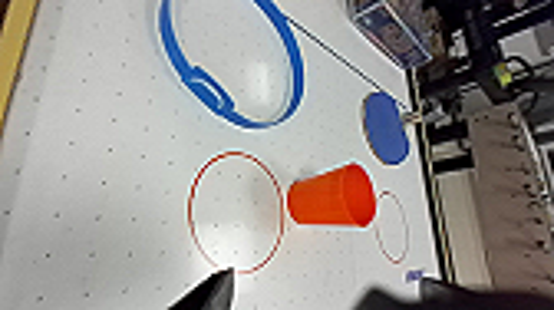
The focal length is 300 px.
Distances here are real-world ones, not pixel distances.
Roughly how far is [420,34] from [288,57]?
1.398ft

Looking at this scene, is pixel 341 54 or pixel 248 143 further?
pixel 341 54

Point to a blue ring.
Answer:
(291, 67)

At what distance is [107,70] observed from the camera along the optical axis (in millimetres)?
249

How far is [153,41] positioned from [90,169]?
0.137 meters

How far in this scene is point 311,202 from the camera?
0.331 metres

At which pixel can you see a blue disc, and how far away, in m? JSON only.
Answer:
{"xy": [387, 126], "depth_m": 0.593}

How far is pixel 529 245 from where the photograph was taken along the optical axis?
1565 millimetres

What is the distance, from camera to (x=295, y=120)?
0.409 meters

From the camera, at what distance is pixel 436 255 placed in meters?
0.641

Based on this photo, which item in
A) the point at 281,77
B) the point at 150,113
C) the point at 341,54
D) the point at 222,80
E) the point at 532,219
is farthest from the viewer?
the point at 532,219

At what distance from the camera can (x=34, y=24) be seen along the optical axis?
219mm

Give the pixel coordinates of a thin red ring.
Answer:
(192,206)

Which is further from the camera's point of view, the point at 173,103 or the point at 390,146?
the point at 390,146

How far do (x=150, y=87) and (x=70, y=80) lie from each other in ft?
0.201

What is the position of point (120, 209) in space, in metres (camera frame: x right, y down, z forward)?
(-0.121, 0.042, 0.232)

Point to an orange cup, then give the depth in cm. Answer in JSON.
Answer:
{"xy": [334, 196], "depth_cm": 30.8}

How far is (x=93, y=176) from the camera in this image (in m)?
0.224

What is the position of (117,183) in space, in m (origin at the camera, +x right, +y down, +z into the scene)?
(-0.125, 0.022, 0.234)

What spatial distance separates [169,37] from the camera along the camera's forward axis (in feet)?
0.916

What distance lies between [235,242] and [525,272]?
6.203 feet
